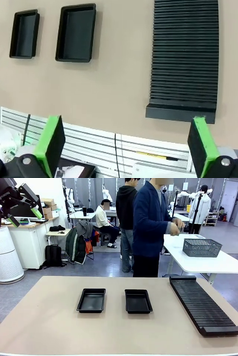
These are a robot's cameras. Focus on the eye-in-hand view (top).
Q1. Please, the length of the ESD trays at <76, 33> (cm)? Answer in a sentence.
A1. The estimated length of the ESD trays at <76, 33> is 18.9 cm.

Q2. What depth does the camera see the slotted rack at <184, 31> at (cm)? Answer in a sentence.
A2. Measured from the camera, the slotted rack at <184, 31> is 60.1 cm away.

